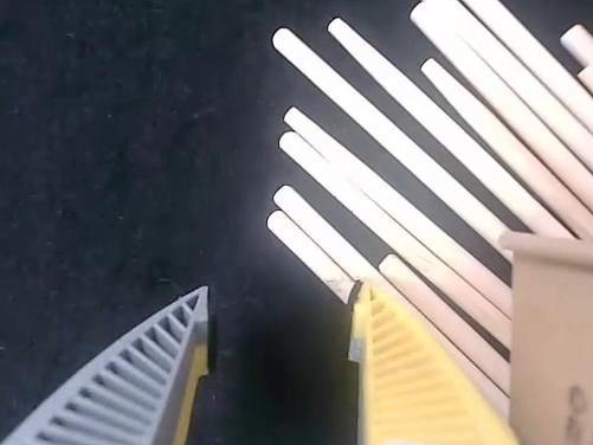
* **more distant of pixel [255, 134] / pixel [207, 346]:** Pixel [255, 134].
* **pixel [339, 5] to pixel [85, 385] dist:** 12 cm.
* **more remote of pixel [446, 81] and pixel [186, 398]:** Pixel [446, 81].
